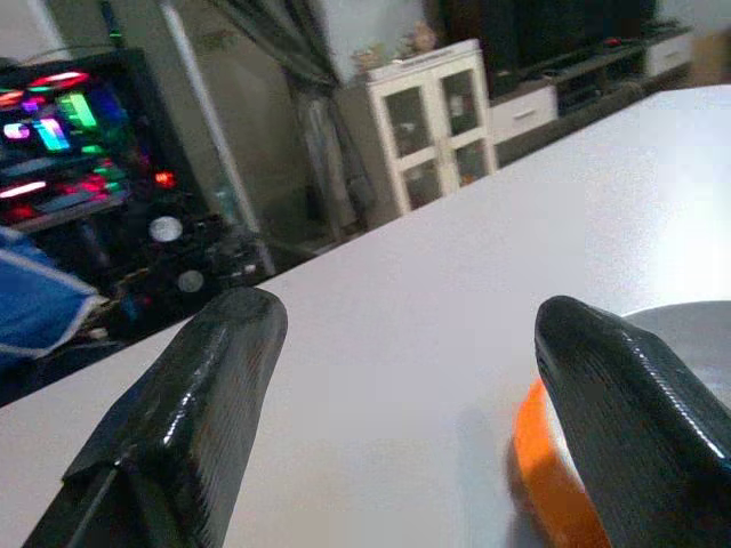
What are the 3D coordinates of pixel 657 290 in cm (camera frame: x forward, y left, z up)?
(36.8, -22.5, -1.3)

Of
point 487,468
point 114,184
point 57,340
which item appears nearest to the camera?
point 487,468

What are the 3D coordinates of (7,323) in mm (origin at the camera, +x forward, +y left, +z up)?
(612, 480, -65)

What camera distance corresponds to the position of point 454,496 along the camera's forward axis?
0.25 m

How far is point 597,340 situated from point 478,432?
0.748 ft

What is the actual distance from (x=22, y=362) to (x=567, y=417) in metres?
0.74

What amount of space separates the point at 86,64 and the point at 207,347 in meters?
1.09

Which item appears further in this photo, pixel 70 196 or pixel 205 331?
pixel 70 196

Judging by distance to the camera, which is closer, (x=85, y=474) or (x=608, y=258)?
(x=85, y=474)

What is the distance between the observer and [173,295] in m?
0.91

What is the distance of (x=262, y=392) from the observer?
0.300ft

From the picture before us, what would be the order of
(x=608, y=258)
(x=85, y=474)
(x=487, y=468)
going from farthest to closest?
(x=608, y=258) > (x=487, y=468) > (x=85, y=474)

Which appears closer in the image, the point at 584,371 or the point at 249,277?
the point at 584,371

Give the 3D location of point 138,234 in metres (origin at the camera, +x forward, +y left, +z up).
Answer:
(0.886, 0.443, 0.075)

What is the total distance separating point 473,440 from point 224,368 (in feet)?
0.80

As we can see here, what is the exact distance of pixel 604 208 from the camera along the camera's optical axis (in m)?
0.53

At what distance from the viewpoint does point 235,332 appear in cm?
7.7

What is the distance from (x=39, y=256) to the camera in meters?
0.69

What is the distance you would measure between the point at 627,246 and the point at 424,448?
0.964ft

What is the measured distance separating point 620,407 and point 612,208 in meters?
0.52

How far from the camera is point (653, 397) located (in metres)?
0.06

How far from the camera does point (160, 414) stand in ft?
0.20

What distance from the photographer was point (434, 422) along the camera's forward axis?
0.30 m
